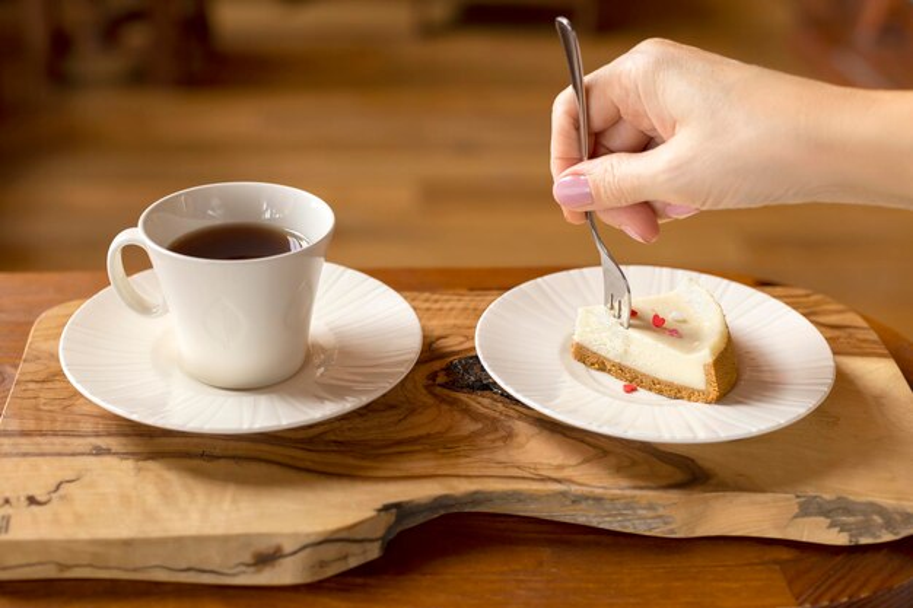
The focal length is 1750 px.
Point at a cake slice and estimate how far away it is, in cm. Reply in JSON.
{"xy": [662, 344], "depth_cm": 75.0}
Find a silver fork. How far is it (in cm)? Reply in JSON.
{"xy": [610, 266], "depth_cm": 77.7}
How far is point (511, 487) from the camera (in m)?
0.691
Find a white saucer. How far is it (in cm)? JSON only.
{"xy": [183, 403], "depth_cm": 71.6}
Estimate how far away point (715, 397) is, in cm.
72.5
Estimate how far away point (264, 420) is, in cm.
70.3
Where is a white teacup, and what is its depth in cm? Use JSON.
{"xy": [231, 293], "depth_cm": 70.8}
